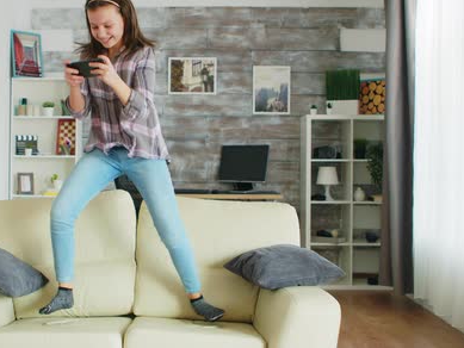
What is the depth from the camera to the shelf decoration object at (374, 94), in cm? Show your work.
Edge pixels: (372, 79), (372, 114)
Real size parallel to the image plane ≈ 31.6 cm
Size in the image = 114 - 79 = 35 px
Focal length ≈ 570 px
Depth = focal length * real size / size in the image = 570 * 31.6 / 35 = 514.6 cm
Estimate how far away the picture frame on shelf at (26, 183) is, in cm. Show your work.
Edge pixels: (25, 172), (25, 194)
Real size parallel to the image plane ≈ 21.8 cm
Size in the image = 194 - 172 = 22 px
Depth = focal length * real size / size in the image = 570 * 21.8 / 22 = 564.8 cm
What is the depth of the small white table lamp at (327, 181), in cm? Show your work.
Edge pixels: (327, 166), (327, 201)
Real size parallel to the image plane ≈ 31.9 cm
Size in the image = 201 - 166 = 35 px
Depth = focal length * real size / size in the image = 570 * 31.9 / 35 = 519.5 cm
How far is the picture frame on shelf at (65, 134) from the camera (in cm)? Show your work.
Edge pixels: (66, 118), (65, 155)
Real size parallel to the image plane ≈ 35.7 cm
Size in the image = sqrt((66 - 65)^2 + (155 - 118)^2) = 37 px
Depth = focal length * real size / size in the image = 570 * 35.7 / 37 = 550.0 cm
